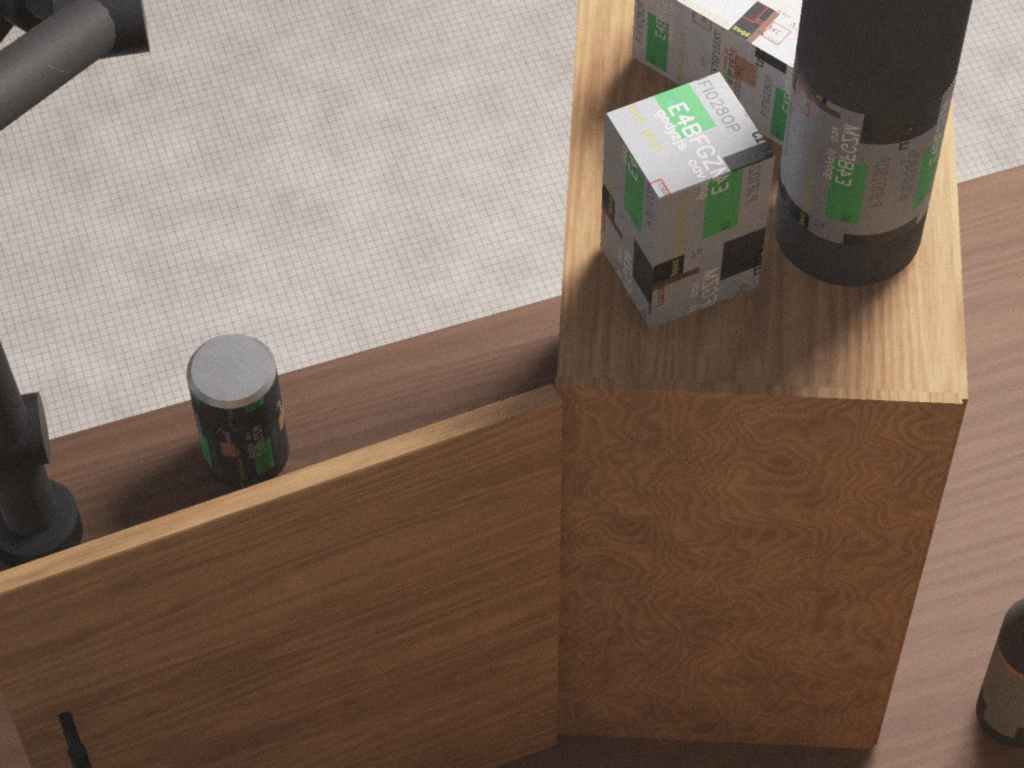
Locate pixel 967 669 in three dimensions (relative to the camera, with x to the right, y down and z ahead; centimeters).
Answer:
(33.2, 20.8, 182.8)

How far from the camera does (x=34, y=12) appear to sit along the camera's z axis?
168.6 centimetres

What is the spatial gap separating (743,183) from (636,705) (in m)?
0.52

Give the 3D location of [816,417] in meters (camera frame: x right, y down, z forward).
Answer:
(0.174, 0.019, 1.435)

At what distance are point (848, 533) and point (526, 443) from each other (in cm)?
23.1

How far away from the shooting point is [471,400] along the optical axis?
6.433 ft

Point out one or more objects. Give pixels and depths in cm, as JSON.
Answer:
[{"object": "box", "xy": [684, 199], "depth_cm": 135.3}]

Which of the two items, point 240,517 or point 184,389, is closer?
point 240,517

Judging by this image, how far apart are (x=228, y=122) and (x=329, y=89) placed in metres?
0.13

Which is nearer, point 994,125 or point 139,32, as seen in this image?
point 139,32

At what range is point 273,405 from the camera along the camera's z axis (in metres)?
1.85

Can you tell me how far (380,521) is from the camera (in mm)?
1447

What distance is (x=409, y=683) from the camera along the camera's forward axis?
1627mm

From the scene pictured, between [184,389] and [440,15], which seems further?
[440,15]

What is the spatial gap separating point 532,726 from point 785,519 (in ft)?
1.02

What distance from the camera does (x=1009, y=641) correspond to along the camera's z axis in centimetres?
169.7

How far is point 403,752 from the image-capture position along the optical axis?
1707 mm

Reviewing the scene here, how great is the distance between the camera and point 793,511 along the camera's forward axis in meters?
1.52
